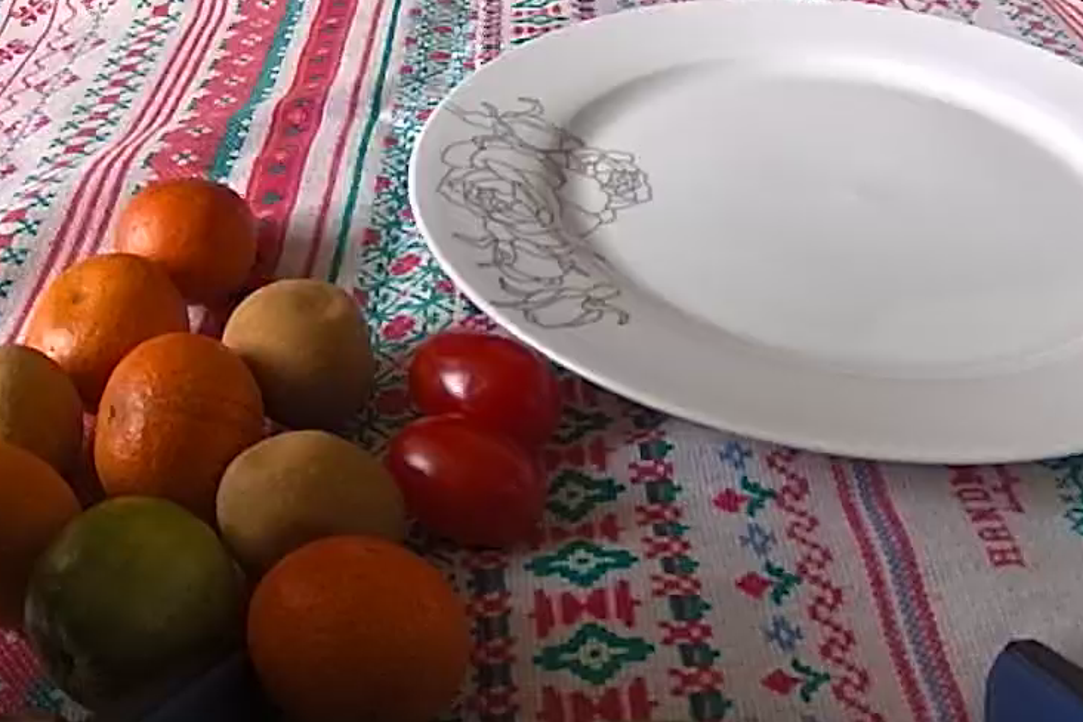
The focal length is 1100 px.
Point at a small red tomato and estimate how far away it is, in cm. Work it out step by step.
Pixel: (463, 477)
Endpoints: (390, 445), (538, 519)
Span in pixels = √((538 - 390)² + (519 - 445)²) = 165 px
True span ≈ 2.7 cm
Depth = focal length × true span / span in pixels = 1100 × 2.7 / 165 = 18.0 cm
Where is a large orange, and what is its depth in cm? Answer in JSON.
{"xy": [184, 404], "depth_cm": 16.5}
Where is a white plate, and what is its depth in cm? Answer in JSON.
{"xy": [808, 224], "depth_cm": 24.6}
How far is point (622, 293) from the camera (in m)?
0.215
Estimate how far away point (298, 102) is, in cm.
29.1
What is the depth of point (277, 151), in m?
0.272
